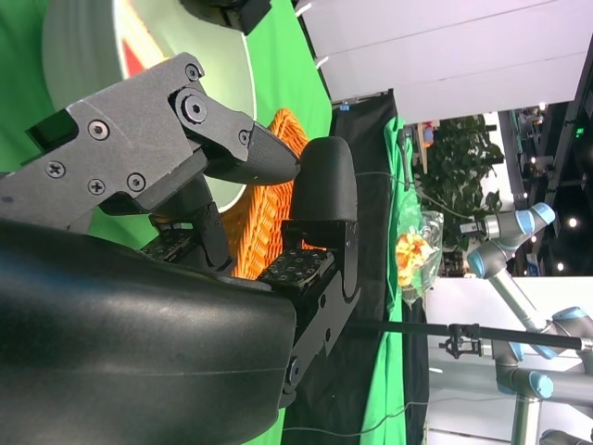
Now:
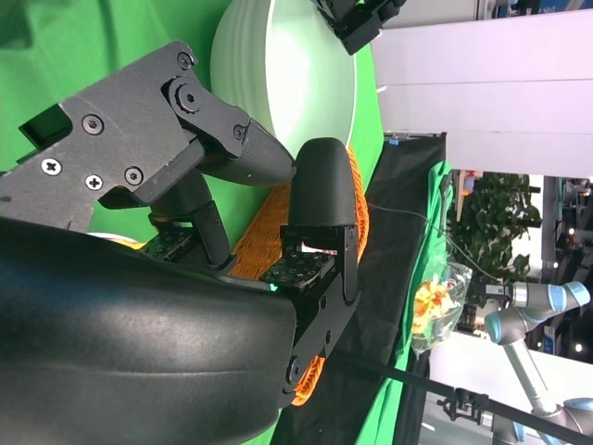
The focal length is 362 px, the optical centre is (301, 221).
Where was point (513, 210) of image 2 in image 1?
[476, 152]
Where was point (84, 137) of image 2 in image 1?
moved
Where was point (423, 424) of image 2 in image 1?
[431, 368]
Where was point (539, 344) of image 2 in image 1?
[525, 272]
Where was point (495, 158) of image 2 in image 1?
[446, 104]
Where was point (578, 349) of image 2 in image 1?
[560, 268]
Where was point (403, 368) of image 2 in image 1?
[399, 319]
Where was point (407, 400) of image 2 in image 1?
[409, 350]
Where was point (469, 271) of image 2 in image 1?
[440, 215]
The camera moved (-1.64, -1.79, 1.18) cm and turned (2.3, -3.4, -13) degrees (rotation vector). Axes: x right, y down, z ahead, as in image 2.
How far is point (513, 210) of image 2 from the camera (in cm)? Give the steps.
In image 1: (476, 152)
Lens distortion: small
With the camera's turn undone = (476, 152) rotated by (-2.3, 3.4, 13) degrees = (512, 209)
Disparity in x = 512 - 513 = -1 px, too small to triangulate
Depth by eye: about 436.7 cm
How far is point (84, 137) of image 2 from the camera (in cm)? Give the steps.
In image 1: it moved, so can't triangulate
Depth by eye: about 8.6 cm
